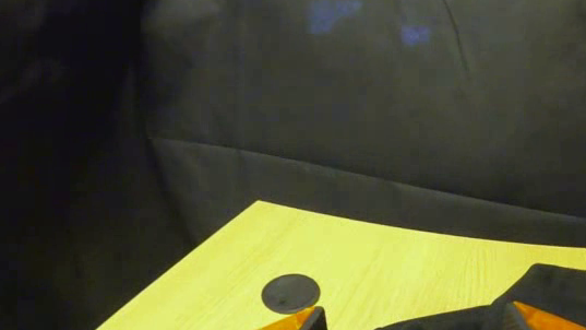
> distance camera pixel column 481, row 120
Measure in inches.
14.5
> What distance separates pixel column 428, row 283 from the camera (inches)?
10.2
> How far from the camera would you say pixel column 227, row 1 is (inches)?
22.2
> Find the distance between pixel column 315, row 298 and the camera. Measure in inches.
10.6
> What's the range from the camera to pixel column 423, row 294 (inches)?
9.7
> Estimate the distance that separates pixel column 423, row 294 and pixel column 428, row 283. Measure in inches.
0.6
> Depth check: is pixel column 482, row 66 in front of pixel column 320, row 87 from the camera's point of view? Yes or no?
Yes.
